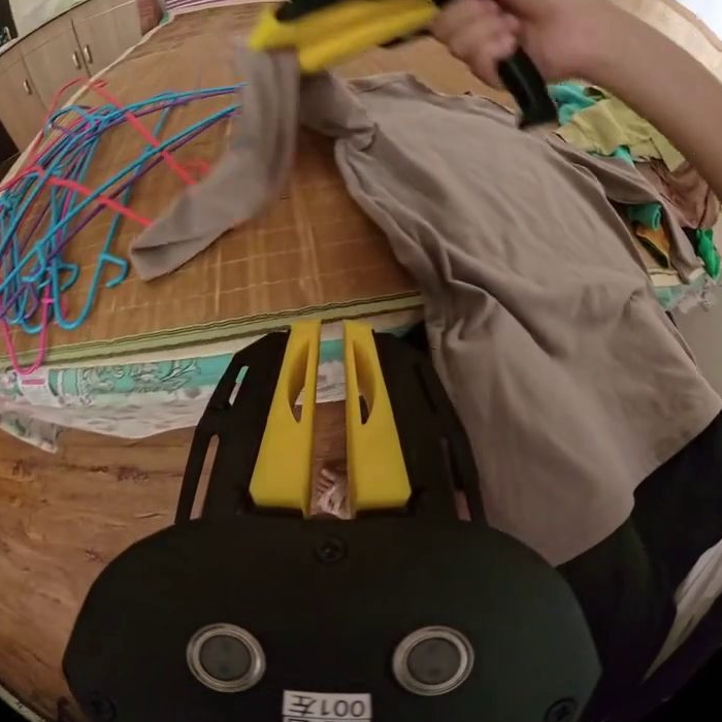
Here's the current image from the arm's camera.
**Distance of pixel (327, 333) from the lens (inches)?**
Maybe 8.5 inches.

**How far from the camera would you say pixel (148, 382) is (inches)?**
It's roughly 7.6 inches from the lens.

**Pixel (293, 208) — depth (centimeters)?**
Roughly 23.9 centimeters.

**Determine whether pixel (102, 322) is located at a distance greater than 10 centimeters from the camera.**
Yes.

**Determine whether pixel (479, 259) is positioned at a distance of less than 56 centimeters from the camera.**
Yes.

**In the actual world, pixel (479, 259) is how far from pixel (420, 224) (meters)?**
My estimate is 0.059 meters.

